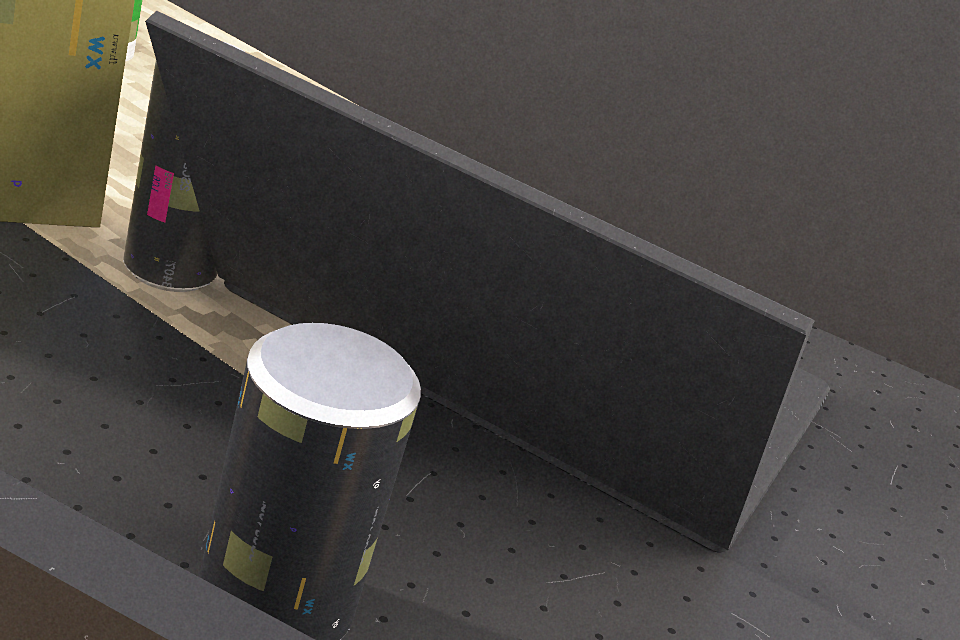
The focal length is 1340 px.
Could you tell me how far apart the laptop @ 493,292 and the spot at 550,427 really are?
about 10.0 cm
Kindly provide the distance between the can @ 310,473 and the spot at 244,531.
about 4.2 cm
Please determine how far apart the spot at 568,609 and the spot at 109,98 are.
about 38.1 cm
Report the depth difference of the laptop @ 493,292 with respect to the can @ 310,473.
about 12.4 cm
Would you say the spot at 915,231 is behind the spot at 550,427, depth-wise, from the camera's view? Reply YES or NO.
YES
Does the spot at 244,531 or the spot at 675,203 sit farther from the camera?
the spot at 675,203
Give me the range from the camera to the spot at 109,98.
about 74.5 cm
